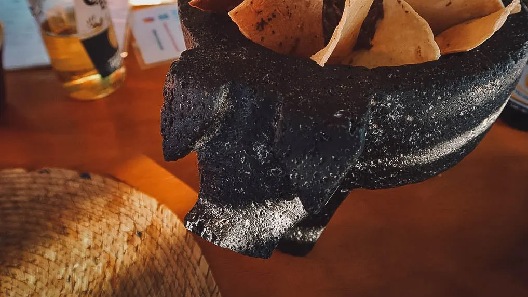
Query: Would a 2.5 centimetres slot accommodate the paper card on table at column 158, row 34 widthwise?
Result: No
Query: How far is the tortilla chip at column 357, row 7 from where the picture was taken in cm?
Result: Approx. 28.9 centimetres
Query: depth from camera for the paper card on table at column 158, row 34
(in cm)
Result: Approx. 59.8 centimetres
